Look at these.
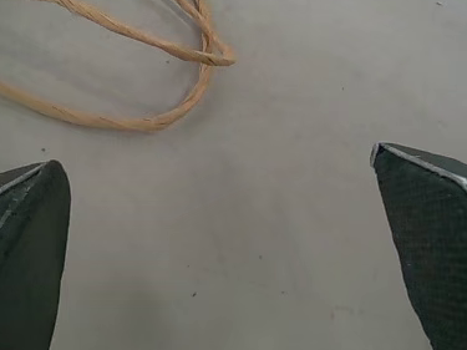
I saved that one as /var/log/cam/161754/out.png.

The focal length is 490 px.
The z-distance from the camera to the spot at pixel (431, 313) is 0.09 m.
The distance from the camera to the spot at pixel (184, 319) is 0.12 m.
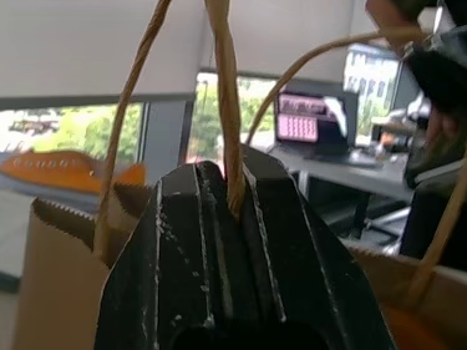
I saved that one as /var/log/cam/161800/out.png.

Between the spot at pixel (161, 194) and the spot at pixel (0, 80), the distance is 0.89 m.
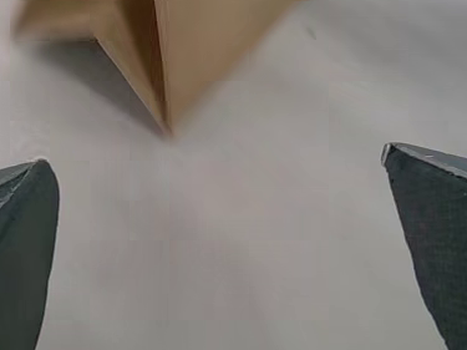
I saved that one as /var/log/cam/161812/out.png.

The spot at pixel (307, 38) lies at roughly 0.25 m from the camera.
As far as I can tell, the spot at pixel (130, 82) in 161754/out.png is 0.14 m from the camera.
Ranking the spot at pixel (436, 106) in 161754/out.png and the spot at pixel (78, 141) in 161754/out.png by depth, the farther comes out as the spot at pixel (436, 106) in 161754/out.png.
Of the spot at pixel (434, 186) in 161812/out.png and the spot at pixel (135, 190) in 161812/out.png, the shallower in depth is the spot at pixel (434, 186) in 161812/out.png.
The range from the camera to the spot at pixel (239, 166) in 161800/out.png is 0.08 m.
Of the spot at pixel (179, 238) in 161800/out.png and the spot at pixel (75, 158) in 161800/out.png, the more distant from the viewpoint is the spot at pixel (75, 158) in 161800/out.png.
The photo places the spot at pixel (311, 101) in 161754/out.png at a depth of 0.16 m.
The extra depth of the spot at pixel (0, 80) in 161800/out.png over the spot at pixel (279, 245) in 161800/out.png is 0.78 m.
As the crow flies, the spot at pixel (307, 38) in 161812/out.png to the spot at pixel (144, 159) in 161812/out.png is 0.13 m.
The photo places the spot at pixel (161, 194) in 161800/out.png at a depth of 0.07 m.
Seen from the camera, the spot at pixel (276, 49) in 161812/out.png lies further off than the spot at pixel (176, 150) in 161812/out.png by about 0.06 m.
